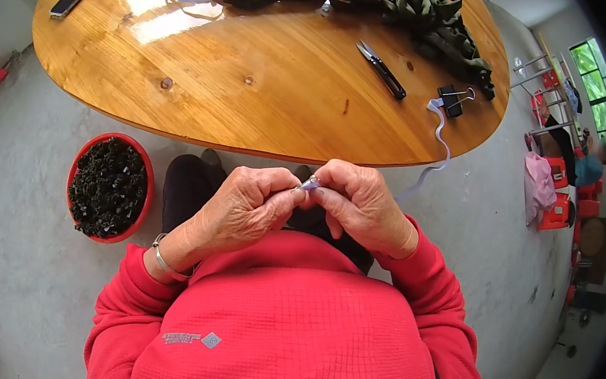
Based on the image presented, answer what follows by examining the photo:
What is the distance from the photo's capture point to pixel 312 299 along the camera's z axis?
0.20 m

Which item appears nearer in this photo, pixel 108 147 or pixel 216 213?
pixel 216 213

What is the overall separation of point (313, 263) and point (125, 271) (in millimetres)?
223

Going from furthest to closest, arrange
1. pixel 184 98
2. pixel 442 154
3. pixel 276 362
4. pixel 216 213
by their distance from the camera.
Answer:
pixel 442 154
pixel 184 98
pixel 216 213
pixel 276 362

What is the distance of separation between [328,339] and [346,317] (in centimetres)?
3.1

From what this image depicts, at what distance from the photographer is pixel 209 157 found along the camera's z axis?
871 millimetres

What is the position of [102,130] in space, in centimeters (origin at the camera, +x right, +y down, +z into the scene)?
(-92.3, -29.7, 81.9)

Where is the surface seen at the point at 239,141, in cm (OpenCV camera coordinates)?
(-6.8, -5.3, 25.2)

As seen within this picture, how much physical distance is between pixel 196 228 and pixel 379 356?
0.20 meters

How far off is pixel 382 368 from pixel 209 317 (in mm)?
155

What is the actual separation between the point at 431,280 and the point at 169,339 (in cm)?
28.3

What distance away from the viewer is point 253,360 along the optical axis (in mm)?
141

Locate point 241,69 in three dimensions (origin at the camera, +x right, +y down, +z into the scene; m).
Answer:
(-0.069, -0.145, 0.258)

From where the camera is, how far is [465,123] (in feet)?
1.12

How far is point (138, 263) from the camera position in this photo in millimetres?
207

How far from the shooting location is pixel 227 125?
25.0 cm

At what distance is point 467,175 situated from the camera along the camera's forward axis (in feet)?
4.02

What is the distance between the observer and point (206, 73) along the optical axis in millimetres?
248

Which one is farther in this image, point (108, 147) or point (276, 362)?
point (108, 147)

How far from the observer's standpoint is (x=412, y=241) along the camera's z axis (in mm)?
225

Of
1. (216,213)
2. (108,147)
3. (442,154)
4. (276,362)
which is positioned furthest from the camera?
(108,147)

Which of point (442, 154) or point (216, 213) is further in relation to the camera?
point (442, 154)

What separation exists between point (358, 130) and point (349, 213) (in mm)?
118
